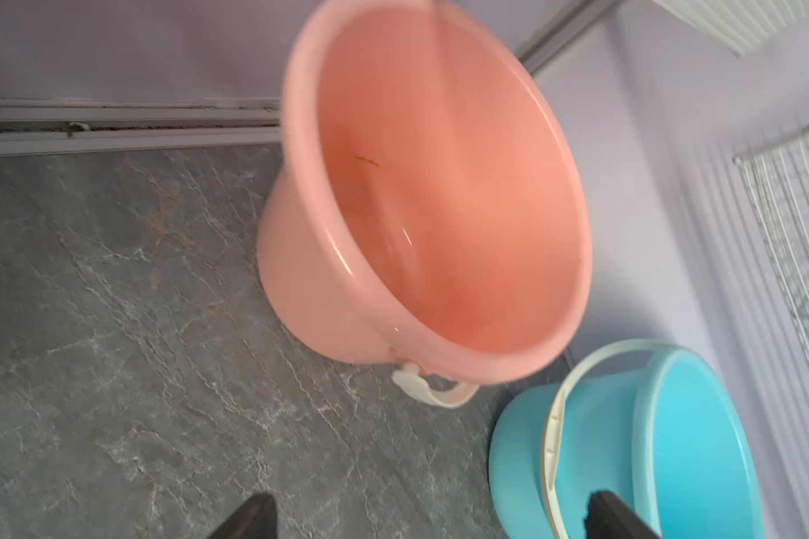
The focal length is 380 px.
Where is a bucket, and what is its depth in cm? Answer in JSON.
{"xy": [424, 251], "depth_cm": 39.8}
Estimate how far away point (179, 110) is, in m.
0.342
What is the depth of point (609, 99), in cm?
46.2
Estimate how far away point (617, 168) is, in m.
0.475
